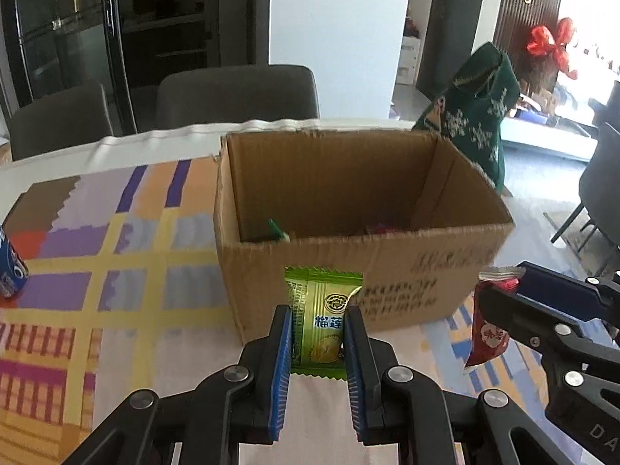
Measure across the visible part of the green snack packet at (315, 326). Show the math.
Real span: about 4.1 cm
Edge pixels: (309, 374), (324, 269)
Span in pixels = sqrt((324 - 309)^2 + (374 - 269)^2) = 106 px
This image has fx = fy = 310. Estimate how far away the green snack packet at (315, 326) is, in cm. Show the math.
Distance = focal length * real span / span in pixels = 310 * 4.1 / 106 = 12.0 cm
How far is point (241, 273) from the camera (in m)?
0.20
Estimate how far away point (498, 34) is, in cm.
177.7
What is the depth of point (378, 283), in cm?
23.4
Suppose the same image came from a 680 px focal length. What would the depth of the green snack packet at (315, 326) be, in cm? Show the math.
Distance = focal length * real span / span in pixels = 680 * 4.1 / 106 = 26.3 cm
